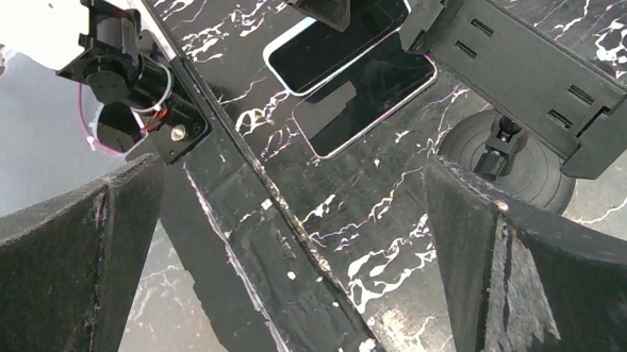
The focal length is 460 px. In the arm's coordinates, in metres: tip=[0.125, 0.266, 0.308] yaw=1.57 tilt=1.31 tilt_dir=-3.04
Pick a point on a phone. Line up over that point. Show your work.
Phone: at (389, 76)
Where the gripper would land: (434, 257)
Gap right in the image ≈ -0.023 m
Gap up in the image ≈ 0.176 m
Image right, in the arm's axes = (cos(yaw), sin(yaw)) = (cos(1.57), sin(1.57)) = (0.001, 1.000)
Image up, in the arm's axes = (-sin(yaw), cos(yaw)) = (-1.000, 0.001)
Move = gap right * image right + gap up * image up = -0.023 * (0.001, 1.000) + 0.176 * (-1.000, 0.001) = (-0.176, -0.023) m
Goal = tip + move = (0.125, 0.266) + (-0.176, -0.023) = (-0.051, 0.243) m
Length of the move = sqrt((-0.176)^2 + (-0.023)^2) = 0.177 m
Lined up already (within 0.02 m)? 0.177 >= 0.02, so no
